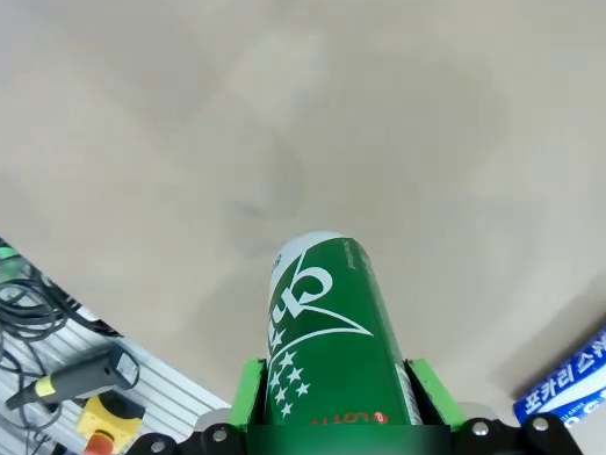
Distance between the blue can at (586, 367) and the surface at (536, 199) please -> 6.1 inches
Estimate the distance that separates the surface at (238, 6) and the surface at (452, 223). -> 6.6 inches
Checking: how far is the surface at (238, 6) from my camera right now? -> 7.5 inches
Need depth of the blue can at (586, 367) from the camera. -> 10.4 inches
